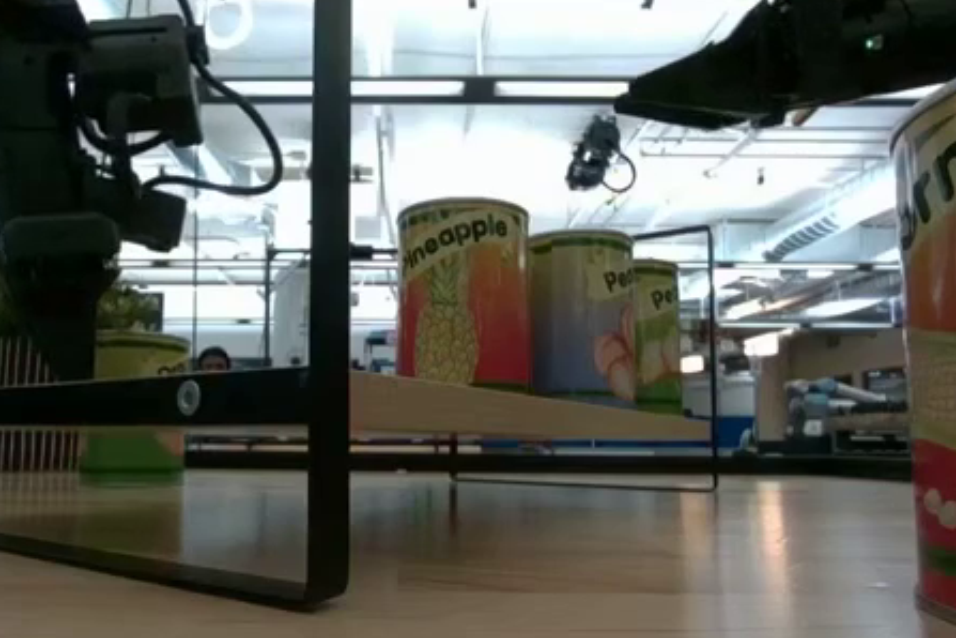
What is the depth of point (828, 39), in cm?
34.9
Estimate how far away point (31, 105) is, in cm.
40.3
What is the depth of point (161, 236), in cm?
44.3
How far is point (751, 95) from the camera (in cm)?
39.0
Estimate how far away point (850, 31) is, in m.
0.402
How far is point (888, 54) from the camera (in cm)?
40.1
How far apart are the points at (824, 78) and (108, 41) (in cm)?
39.5
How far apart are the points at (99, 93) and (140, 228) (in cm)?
8.0
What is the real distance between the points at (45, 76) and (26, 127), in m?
0.034
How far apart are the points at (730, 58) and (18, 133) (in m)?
0.409
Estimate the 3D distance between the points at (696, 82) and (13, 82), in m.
0.392
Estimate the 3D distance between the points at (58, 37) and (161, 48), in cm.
6.8
